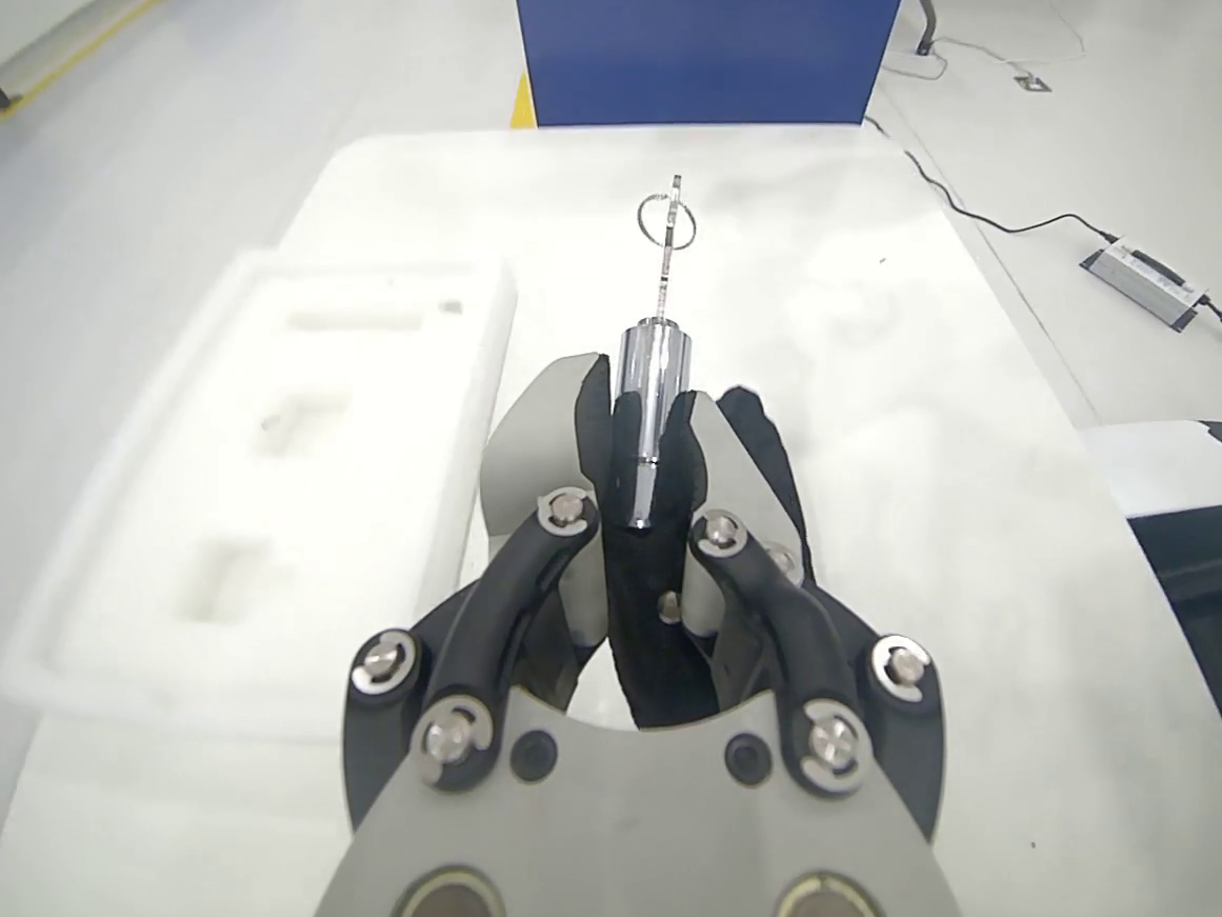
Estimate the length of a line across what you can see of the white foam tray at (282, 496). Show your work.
Real size: about 28.8 cm
Edges: (172, 728), (410, 266)
Size in pixels = sqrt((410 - 172)^2 + (728 - 266)^2) = 520 px
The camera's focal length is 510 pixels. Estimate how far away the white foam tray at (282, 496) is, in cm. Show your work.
Depth = focal length * real size / size in pixels = 510 * 28.8 / 520 = 28.2 cm
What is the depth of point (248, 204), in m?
1.486
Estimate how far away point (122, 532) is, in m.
0.242
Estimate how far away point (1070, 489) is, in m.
0.296
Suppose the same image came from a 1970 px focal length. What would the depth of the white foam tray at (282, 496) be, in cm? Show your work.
Depth = focal length * real size / size in pixels = 1970 * 28.8 / 520 = 109.1 cm
